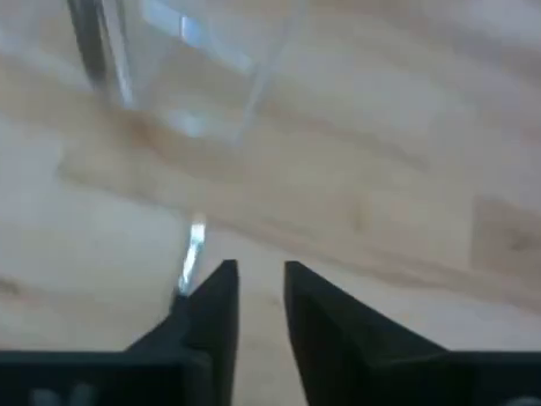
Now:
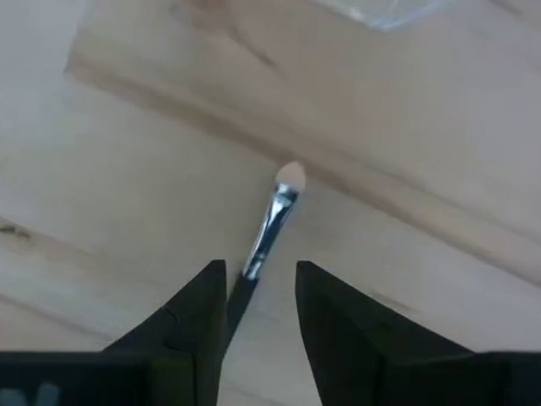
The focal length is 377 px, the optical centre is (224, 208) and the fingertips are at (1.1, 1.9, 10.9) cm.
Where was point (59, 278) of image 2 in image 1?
[38, 321]
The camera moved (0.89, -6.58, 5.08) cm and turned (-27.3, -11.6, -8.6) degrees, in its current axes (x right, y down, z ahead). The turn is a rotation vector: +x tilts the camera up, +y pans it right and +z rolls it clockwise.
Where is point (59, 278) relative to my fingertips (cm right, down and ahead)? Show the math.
Match in image 1: (38, 321)
Lens distortion: small
Without the rotation = (38, 321) rotated by (27.3, 11.6, 8.6) degrees = (127, 115)
Shift in y = 115 − 278 = -163 px
Pixels from centre = 115 − 208 = -93 px
Depth = (focal length × move down − pixels from centre × move ahead) / shift = (377 × (-6.58) − (-93) × 5.08) / (-163) = (-2480.66 − (-472.44)) / (-163) = -2008.22 / (-163) = 12.3 cm
Right of the camera = (x − centre x) × depth / focal length = (59 − 224) × 12.3 / 377 = -5.4 cm
Down from the camera = (y − centre y) × depth / focal length = (278 − 208) × 12.3 / 377 = 2.3 cm
Offset = (right, down, depth) − fingertips = (-5.4, 2.3, 12.3) − (1.1, 1.9, 10.9) = (-6.5, 0.4, 1.4) cm
Is that point where the fingertips would close? no
